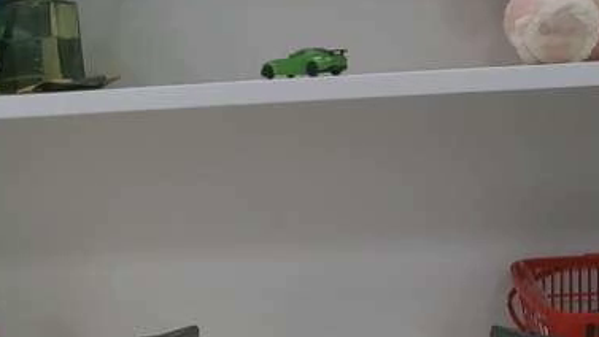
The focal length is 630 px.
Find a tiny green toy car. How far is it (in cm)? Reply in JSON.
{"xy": [309, 62], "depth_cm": 53.6}
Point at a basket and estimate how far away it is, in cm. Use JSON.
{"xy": [582, 301], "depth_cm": 74.8}
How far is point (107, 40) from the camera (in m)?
0.732
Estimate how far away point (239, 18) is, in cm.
71.9
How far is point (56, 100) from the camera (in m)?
0.507
